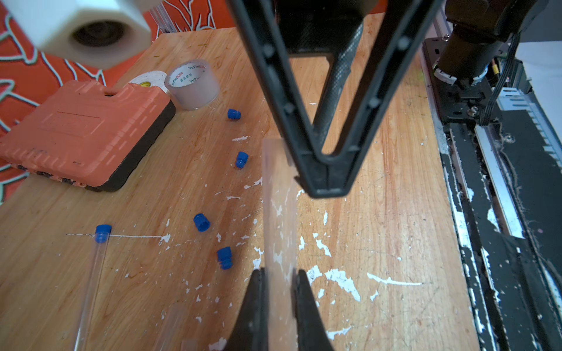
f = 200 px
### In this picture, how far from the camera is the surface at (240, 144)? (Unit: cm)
approx. 33.0 cm

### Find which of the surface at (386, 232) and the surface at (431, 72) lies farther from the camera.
the surface at (431, 72)

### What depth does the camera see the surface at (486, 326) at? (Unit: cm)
approx. 17.2 cm

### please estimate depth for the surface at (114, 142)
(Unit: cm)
approx. 30.5 cm

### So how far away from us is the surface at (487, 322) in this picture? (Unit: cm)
approx. 17.3 cm

